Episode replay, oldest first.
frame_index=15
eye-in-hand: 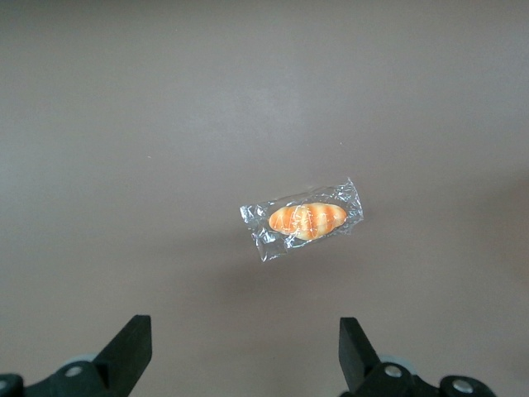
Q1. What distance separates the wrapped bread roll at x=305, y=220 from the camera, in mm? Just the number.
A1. 546

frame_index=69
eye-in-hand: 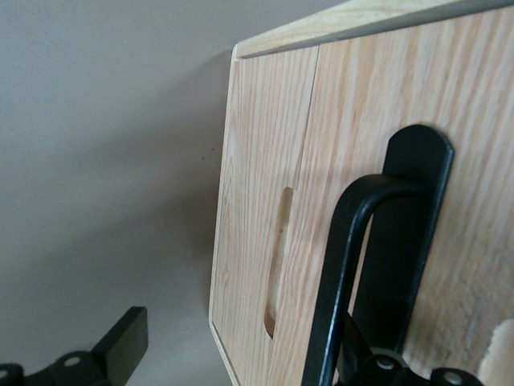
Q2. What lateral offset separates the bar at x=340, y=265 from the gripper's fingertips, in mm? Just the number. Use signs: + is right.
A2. 44

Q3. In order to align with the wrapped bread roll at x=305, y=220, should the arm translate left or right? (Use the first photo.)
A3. right

